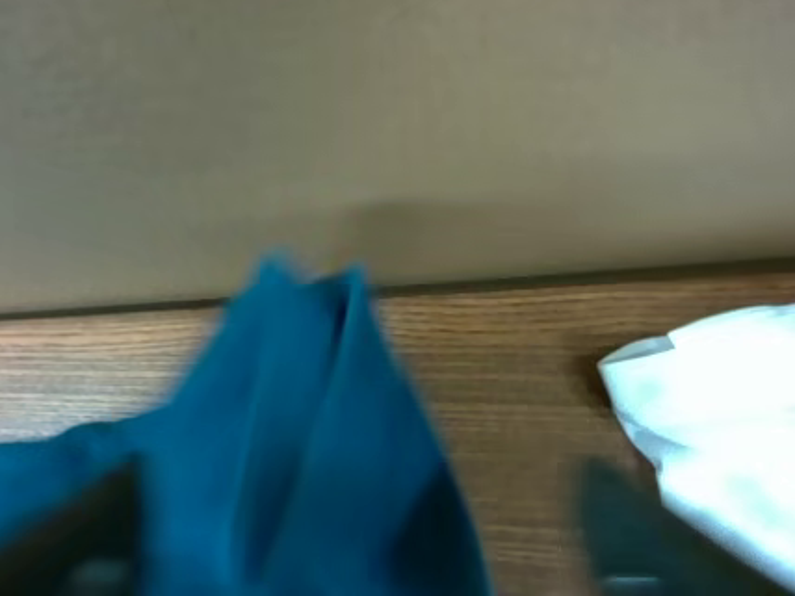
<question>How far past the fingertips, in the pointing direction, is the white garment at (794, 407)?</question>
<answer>0.092 metres</answer>
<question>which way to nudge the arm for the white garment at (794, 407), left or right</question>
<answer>Right</answer>
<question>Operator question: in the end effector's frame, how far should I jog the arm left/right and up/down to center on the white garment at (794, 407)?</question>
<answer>0.141 metres right; 0.057 metres down</answer>
